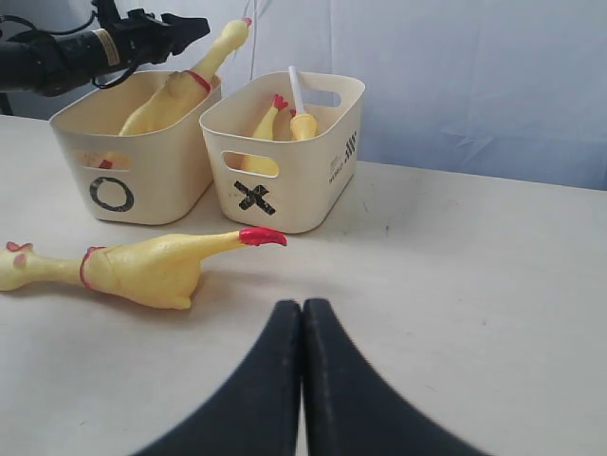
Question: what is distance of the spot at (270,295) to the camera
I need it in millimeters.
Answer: 540mm.

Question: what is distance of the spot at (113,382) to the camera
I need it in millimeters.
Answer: 452mm.

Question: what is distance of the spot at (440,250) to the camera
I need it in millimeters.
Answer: 596mm.

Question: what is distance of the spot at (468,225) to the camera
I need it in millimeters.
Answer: 637mm.

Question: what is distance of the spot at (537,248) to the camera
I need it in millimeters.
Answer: 592mm.

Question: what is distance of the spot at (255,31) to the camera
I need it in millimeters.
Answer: 888mm.

